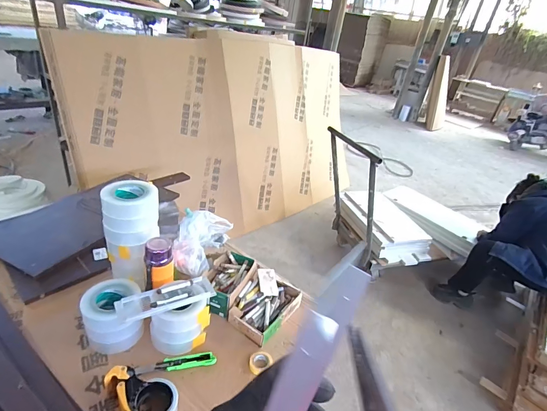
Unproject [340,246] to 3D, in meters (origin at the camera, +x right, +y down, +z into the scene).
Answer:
(0.505, 0.303, 2.423)

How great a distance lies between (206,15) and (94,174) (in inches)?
58.40

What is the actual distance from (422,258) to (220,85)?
1746mm

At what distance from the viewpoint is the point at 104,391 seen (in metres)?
0.759

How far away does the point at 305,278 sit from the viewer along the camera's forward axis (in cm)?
213.1

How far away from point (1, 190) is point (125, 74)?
45.51 inches

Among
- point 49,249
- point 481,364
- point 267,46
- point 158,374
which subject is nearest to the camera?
point 158,374

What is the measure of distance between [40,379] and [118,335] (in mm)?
176

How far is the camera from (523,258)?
1.731 meters

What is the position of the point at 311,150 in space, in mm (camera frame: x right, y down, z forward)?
(348, -495, 2925)

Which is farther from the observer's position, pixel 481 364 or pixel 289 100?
pixel 289 100

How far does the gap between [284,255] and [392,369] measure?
923 mm

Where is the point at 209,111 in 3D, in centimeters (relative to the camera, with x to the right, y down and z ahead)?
(-43.2, -63.0, 216.8)

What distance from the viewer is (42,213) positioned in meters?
1.296

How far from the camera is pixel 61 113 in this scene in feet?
5.729

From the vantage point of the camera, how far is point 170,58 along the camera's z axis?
2017mm

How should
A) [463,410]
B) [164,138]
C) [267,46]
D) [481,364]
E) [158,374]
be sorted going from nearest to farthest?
[158,374], [463,410], [481,364], [164,138], [267,46]

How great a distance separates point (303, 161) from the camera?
2.808 m

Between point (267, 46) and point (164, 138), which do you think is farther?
point (267, 46)

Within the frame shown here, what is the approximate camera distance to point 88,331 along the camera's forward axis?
2.670ft

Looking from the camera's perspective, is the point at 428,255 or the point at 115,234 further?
the point at 428,255

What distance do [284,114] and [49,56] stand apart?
1.548 meters

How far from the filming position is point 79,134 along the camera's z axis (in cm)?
177.0
